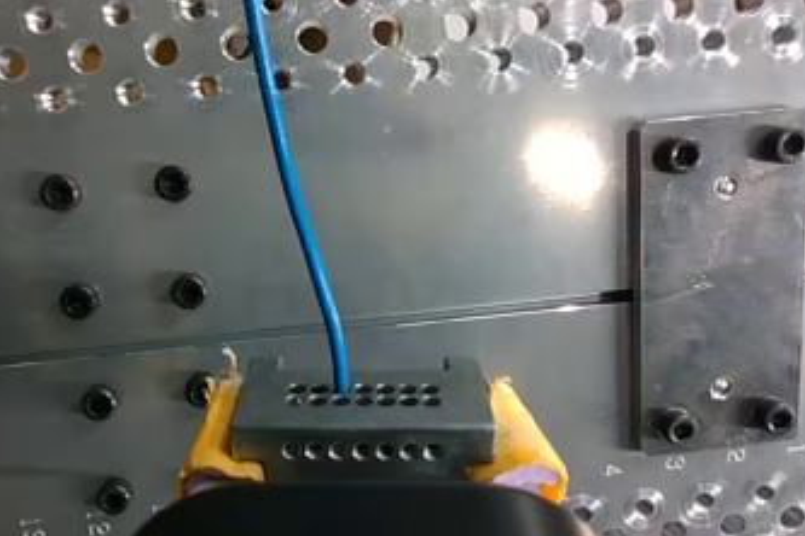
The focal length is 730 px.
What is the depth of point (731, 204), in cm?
20.8
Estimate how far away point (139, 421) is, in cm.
21.7
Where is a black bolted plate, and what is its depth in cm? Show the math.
Pixel: (724, 276)
Opposite edges: (720, 112), (720, 445)
Size in pixels = 445 - 112 = 333 px
Actual size ~ 9.9 cm
Depth = focal length * actual size / size in pixels = 730 * 9.9 / 333 = 21.7 cm
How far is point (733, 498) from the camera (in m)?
0.23
